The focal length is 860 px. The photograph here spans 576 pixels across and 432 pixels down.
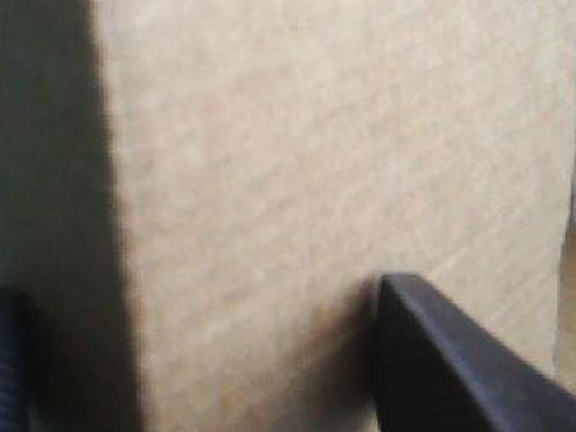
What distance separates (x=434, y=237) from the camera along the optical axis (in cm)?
14.2

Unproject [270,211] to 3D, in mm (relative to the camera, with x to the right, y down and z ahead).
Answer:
(-2, -1, 103)

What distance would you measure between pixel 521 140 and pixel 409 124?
0.046 m

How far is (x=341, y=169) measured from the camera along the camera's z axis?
11.5 centimetres

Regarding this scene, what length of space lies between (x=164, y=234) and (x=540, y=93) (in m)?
0.106

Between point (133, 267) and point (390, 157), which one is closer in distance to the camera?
point (133, 267)

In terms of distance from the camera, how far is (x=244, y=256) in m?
0.101

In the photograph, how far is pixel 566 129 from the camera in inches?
7.42

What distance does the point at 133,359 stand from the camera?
93mm

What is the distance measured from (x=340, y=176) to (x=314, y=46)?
0.062 feet

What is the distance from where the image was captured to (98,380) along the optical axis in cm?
10.2

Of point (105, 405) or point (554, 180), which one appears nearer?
point (105, 405)

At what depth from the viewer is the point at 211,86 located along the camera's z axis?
0.298 feet

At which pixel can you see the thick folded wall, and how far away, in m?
(338, 4), 0.108 m

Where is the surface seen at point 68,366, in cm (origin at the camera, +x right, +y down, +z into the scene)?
(-2.7, 1.9, 10.7)

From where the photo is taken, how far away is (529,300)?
0.613 feet

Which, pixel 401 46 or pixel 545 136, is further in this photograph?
pixel 545 136

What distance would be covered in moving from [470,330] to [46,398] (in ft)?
0.186
